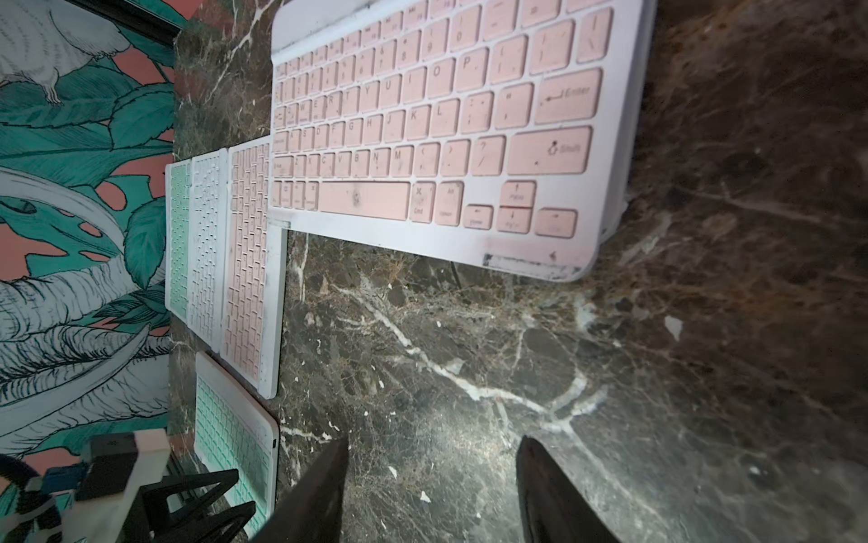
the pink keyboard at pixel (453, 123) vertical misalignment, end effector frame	up: 9 centimetres
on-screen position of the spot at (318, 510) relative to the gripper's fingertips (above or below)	below
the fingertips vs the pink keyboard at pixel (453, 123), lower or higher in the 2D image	lower
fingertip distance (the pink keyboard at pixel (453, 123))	12 centimetres
